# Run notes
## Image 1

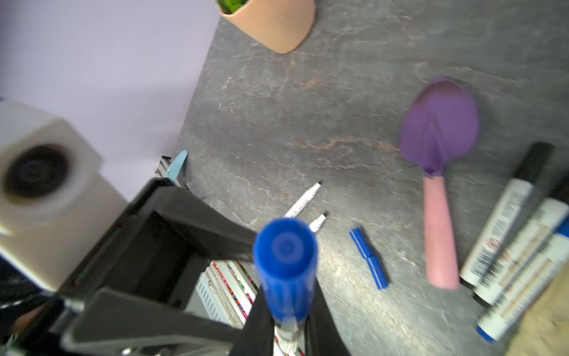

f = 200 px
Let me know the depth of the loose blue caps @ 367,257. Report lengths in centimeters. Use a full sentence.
The loose blue caps @ 367,257 appear at a camera distance of 24.2 centimeters.

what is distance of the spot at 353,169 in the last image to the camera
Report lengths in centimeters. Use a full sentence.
The camera depth at the spot at 353,169 in the last image is 27.9 centimeters.

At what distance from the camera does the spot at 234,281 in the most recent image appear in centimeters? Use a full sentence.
The camera's distance to the spot at 234,281 in the most recent image comes out to 39.5 centimeters.

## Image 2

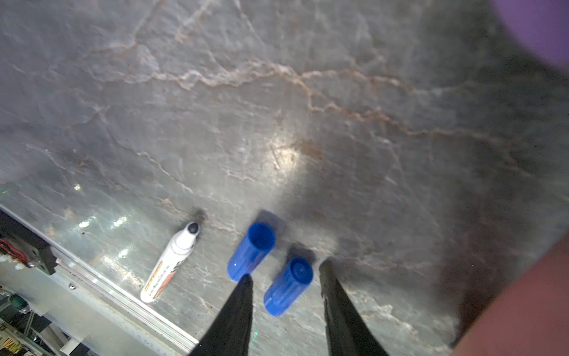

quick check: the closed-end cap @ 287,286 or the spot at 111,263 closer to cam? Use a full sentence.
Of the closed-end cap @ 287,286 and the spot at 111,263, the camera is closer to the closed-end cap @ 287,286.

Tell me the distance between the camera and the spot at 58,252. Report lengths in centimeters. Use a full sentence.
The spot at 58,252 appears at a camera distance of 23.3 centimeters.

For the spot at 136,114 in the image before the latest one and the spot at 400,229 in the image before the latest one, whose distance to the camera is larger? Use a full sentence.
Measured from the camera, the farther of the spot at 136,114 in the image before the latest one and the spot at 400,229 in the image before the latest one is the spot at 136,114 in the image before the latest one.

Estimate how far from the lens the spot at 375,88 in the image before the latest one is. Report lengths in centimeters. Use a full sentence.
The camera is separated from the spot at 375,88 in the image before the latest one by 27.5 centimeters.

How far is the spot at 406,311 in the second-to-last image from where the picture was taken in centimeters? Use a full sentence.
Seen from the camera, the spot at 406,311 in the second-to-last image lies at a depth of 22.2 centimeters.

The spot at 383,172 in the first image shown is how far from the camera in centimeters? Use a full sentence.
The depth of the spot at 383,172 in the first image shown is 25.5 centimeters.

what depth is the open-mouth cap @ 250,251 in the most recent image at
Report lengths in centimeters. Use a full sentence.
The camera is separated from the open-mouth cap @ 250,251 in the most recent image by 9.1 centimeters.

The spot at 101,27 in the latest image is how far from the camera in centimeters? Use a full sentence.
The spot at 101,27 in the latest image appears at a camera distance of 7.7 centimeters.

